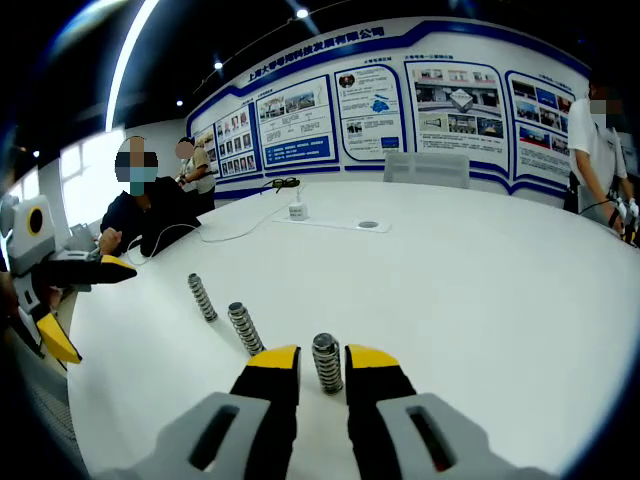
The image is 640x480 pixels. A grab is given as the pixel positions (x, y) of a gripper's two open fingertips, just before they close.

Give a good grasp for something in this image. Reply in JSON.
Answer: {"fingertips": [[300, 373], [358, 364]]}

